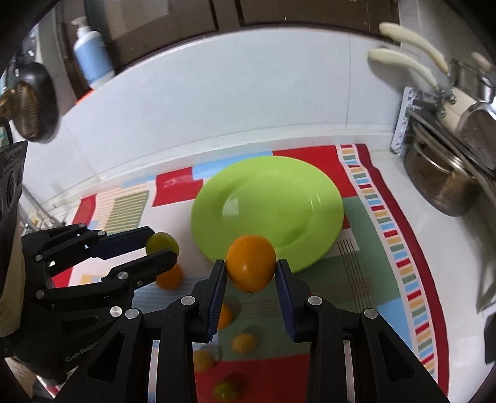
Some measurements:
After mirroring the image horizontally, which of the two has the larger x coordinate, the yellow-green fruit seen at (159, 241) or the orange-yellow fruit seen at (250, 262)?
the yellow-green fruit
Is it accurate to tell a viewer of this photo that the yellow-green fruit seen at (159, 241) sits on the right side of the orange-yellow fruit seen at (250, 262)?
no
